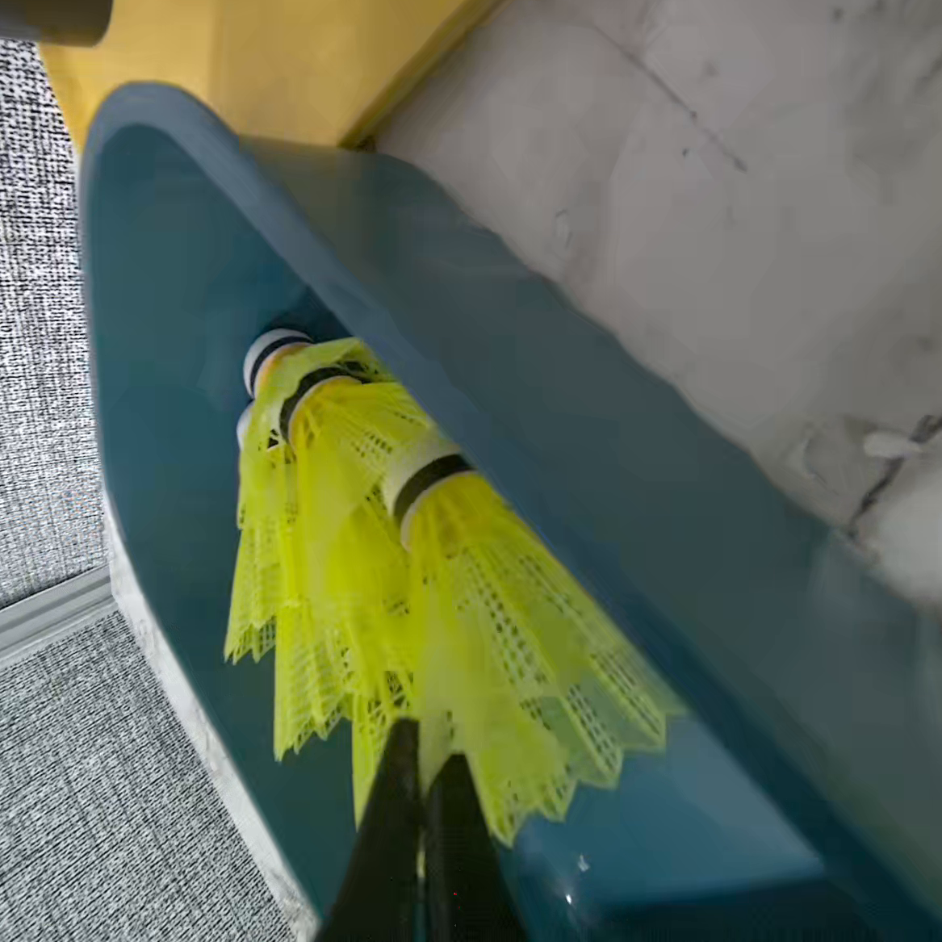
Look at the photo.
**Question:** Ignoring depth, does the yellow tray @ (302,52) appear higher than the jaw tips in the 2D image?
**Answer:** yes

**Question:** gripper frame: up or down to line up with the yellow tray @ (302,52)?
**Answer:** up

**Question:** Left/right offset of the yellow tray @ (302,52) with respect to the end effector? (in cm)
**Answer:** left: 3.3 cm

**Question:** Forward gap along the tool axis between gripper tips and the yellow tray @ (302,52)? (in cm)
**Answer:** 11.2 cm

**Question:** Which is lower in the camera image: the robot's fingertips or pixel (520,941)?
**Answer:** pixel (520,941)

